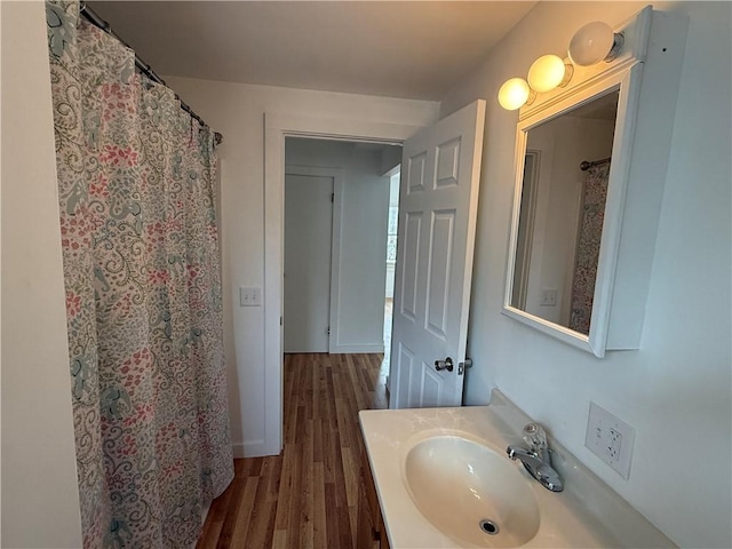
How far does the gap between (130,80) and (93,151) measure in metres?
0.25

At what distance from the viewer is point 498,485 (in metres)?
0.98

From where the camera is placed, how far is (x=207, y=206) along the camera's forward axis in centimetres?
159

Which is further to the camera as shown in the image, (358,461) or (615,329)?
(358,461)

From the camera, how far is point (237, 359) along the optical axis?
199cm

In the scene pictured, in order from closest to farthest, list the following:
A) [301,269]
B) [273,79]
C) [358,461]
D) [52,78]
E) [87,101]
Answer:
[52,78]
[87,101]
[273,79]
[358,461]
[301,269]

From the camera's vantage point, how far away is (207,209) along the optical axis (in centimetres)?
158

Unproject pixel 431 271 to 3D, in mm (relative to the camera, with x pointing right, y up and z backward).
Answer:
(317, 14, -1607)

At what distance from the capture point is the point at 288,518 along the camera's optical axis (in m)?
1.68

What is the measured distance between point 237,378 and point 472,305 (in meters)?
1.44

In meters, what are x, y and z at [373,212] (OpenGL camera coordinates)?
(0.08, 0.68, -3.64)

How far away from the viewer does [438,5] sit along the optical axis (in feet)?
3.68

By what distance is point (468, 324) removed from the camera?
1514 mm

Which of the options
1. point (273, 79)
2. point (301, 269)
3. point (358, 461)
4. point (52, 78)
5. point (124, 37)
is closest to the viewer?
point (52, 78)

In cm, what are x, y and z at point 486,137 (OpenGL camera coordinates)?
(51, 58, -142)

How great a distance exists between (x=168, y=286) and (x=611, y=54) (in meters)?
1.44

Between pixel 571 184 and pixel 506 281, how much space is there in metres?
0.40

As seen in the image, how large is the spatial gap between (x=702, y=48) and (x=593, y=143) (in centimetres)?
23

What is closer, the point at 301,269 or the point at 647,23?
the point at 647,23

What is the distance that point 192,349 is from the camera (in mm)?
1455

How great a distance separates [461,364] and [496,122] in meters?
0.99

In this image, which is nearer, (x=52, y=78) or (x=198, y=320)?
(x=52, y=78)

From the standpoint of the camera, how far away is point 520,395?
1.15 meters
